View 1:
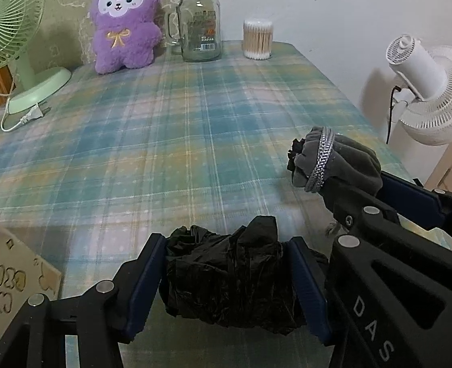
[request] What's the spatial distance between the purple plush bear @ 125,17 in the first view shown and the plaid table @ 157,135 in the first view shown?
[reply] ~27.3 centimetres
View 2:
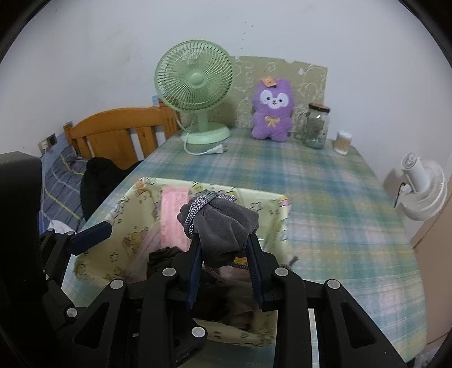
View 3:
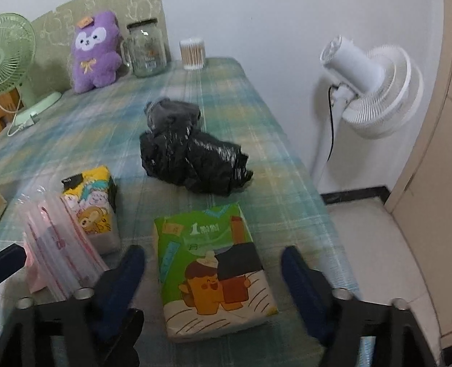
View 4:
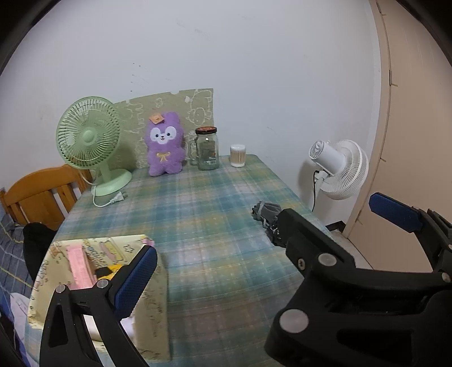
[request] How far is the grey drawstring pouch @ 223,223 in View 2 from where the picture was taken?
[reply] ~11.1 centimetres
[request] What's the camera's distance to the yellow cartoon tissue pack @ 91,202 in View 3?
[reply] ~13.8 centimetres
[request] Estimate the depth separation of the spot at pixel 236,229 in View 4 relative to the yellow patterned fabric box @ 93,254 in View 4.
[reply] ~15.5 centimetres
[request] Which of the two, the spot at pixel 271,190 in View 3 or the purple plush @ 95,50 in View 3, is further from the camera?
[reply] the purple plush @ 95,50 in View 3
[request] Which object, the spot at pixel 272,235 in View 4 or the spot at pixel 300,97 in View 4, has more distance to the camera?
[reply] the spot at pixel 300,97 in View 4
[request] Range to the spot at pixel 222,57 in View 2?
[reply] ~35.0 centimetres
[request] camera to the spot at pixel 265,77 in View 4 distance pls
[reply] ~55.5 centimetres
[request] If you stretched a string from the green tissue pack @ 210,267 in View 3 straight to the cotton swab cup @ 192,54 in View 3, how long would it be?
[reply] ~47.0 centimetres
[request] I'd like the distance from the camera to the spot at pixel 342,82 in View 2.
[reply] ~41.2 centimetres
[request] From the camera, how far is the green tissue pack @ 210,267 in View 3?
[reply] ~10.2 centimetres
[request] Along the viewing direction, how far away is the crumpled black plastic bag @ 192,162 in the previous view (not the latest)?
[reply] ~16.6 centimetres
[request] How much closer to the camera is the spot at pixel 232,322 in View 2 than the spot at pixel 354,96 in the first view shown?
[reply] 48.8 centimetres
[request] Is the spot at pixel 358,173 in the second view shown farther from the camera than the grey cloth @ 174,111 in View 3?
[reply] yep
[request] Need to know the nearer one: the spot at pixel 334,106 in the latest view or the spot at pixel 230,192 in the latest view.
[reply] the spot at pixel 230,192 in the latest view
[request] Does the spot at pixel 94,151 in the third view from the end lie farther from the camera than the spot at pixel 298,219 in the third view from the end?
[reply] yep
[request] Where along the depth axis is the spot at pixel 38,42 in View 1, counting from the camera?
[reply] ~39.1 centimetres
